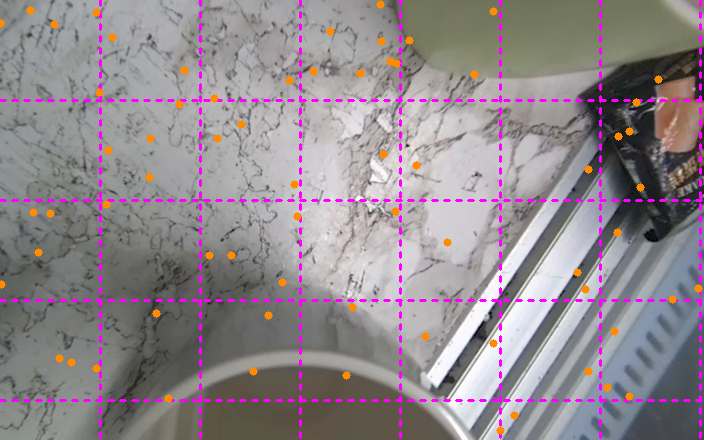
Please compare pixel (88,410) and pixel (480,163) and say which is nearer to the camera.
pixel (88,410)
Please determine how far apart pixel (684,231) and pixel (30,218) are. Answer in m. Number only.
0.317
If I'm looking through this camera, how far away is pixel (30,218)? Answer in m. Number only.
0.140
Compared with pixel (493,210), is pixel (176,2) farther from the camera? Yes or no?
no
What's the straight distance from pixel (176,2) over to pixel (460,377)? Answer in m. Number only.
0.194
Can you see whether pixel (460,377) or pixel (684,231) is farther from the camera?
pixel (684,231)
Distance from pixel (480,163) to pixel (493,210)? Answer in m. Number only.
0.022
